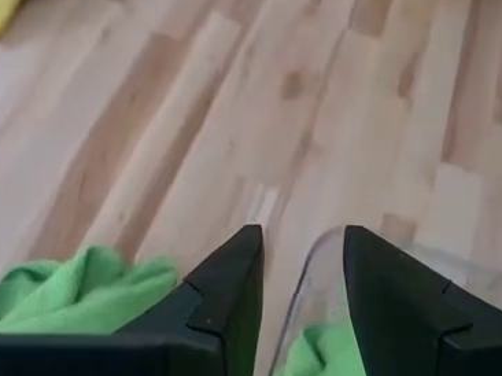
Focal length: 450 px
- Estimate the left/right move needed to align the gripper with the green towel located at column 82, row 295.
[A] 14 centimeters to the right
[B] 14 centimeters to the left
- [B] 14 centimeters to the left
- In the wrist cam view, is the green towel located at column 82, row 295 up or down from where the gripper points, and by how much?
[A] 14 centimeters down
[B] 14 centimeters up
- [A] 14 centimeters down
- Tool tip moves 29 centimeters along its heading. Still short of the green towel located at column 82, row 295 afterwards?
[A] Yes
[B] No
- [B] No
